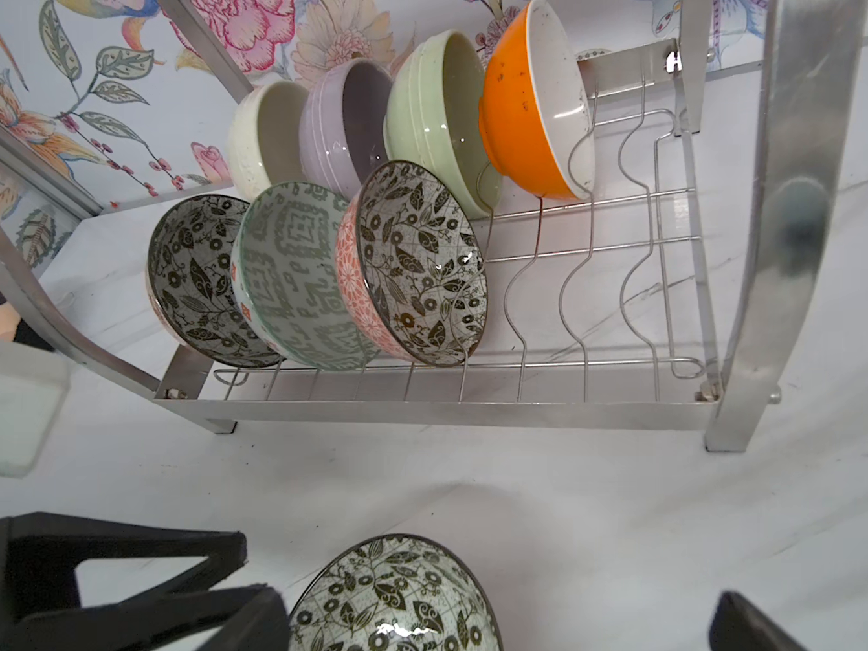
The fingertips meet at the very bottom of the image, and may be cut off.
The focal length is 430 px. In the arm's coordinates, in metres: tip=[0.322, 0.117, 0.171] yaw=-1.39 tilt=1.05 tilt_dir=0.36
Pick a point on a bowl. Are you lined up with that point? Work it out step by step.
Bowl: at (402, 646)
Spot straight below the gripper: (581, 638)
Error right in the picture ≈ -0.099 m
Error up in the picture ≈ -0.003 m
Picture right, in the arm's axes = (cos(yaw), sin(yaw)) = (cos(-1.39), sin(-1.39)) = (0.180, -0.984)
Picture up, in the arm's axes = (-sin(yaw), cos(yaw)) = (0.984, 0.180)
Move = error right * picture right + error up * picture up = -0.099 * (0.180, -0.984) + (-0.003) * (0.984, 0.180) = (-0.021, 0.097) m
Goal = tip + move = (0.322, 0.117) + (-0.021, 0.097) = (0.301, 0.214) m
Length of the move = sqrt((-0.021)^2 + 0.097^2) = 0.099 m
Lined up (within 0.02 m)? 0.099 >= 0.02, so no
